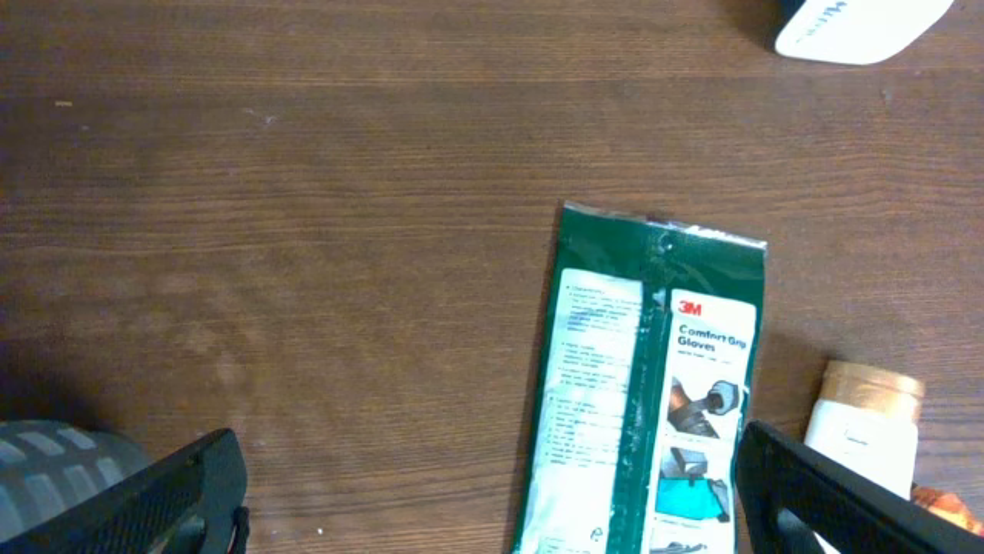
Does the teal packet at (x=654, y=308) sit on the left-hand side of the gripper in this picture? Yes or no?

No

